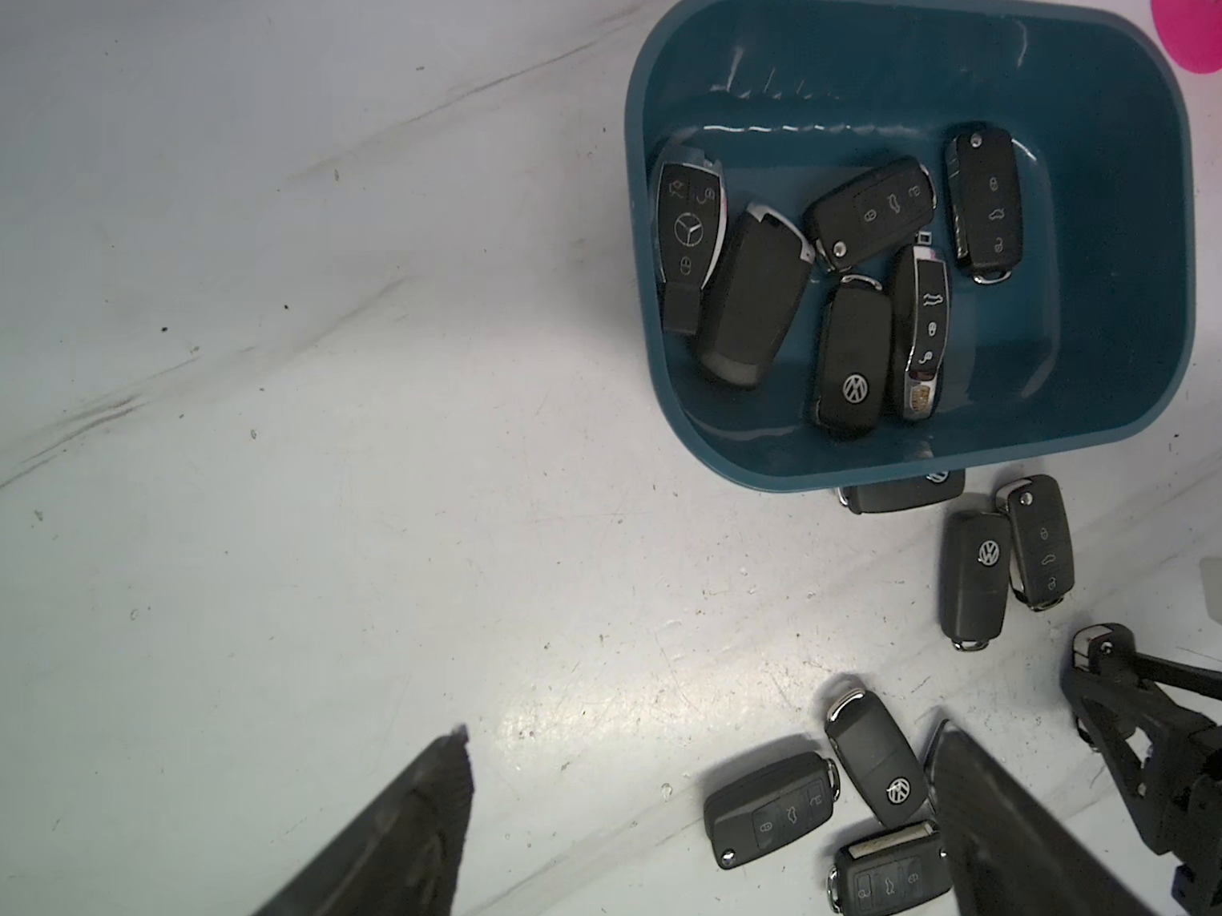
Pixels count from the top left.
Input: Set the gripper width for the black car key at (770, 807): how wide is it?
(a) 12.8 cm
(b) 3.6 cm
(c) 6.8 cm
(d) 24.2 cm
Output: b
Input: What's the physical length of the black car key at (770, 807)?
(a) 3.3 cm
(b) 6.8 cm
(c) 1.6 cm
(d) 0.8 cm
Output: b
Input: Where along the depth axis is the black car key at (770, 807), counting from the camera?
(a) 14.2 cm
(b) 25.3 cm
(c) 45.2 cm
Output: b
